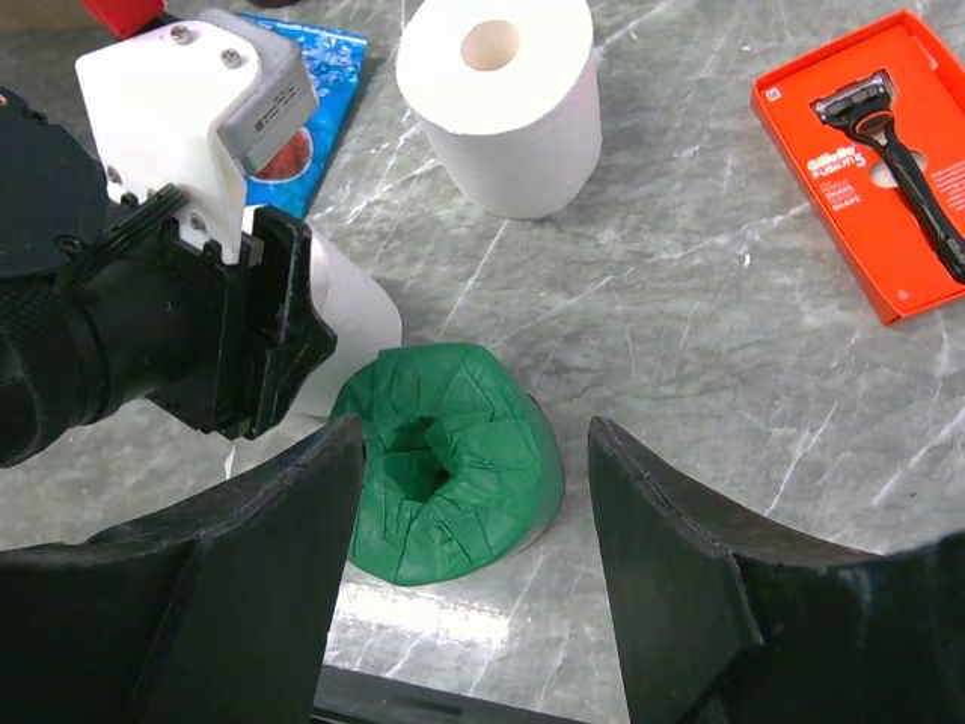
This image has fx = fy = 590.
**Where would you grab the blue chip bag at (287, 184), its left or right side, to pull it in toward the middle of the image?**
Right

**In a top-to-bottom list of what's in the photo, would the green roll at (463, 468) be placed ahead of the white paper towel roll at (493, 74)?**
No

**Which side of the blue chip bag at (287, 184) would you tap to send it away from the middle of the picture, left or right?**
Right

